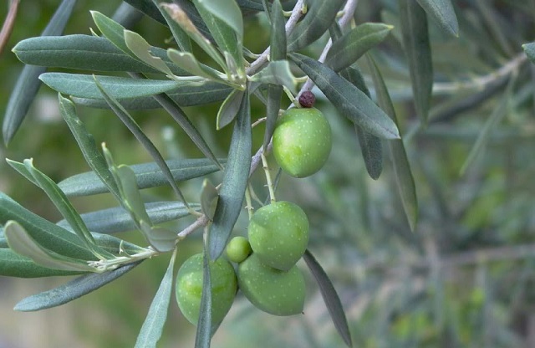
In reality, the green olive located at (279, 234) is 0.020 metres wide.
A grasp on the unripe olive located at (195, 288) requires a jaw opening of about 0.021 metres.
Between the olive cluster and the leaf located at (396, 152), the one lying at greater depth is the leaf.
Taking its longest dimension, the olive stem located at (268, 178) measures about 0.016 metres.
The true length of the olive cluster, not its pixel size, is 0.069 metres.
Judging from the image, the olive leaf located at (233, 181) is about 0.051 metres long.
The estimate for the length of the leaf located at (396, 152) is 0.063 metres.
